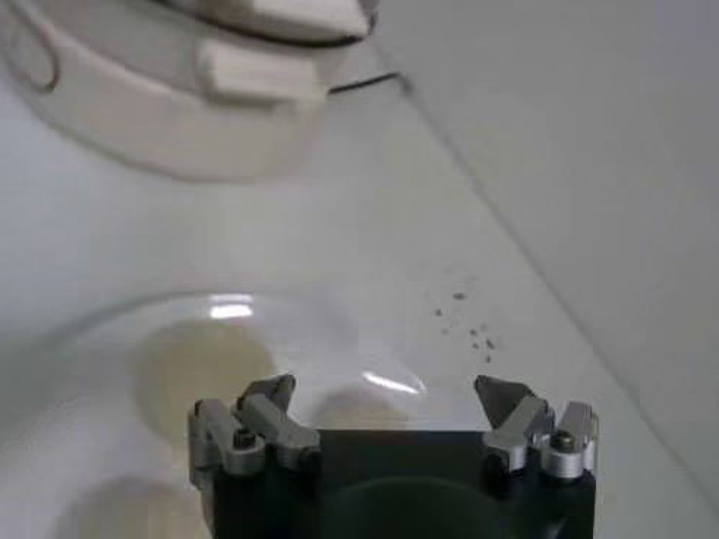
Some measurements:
(1) Distance of the spot at (691, 479) from the lens (centimetres)? Format: JSON
Solution: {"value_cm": 48}
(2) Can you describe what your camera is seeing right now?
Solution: A gripper is held over a shiny, pale plate-like surface with blurry round cream-coloured items on it, near a rounded off-white appliance and some small dark specks on a white surface.
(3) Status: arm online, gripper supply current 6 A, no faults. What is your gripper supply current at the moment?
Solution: 6 A
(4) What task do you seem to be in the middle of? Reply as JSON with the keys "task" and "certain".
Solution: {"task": "possibly handling the pale round items below the gripper", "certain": false}
(5) Guess how far the bun at (191, 366) is from the lens. In centimetres, please. Format: JSON
Solution: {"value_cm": 31}
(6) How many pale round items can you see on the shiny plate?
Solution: I can see three pale round items there.
(7) Kindly provide the distance between the spot at (577, 290) and the spot at (325, 375). In centimetres, please. Format: JSON
Solution: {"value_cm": 35}
(8) Need the farther of the spot at (577, 290) and the spot at (9, 62) from the camera. Format: JSON
Solution: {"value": "spot at (577, 290)"}
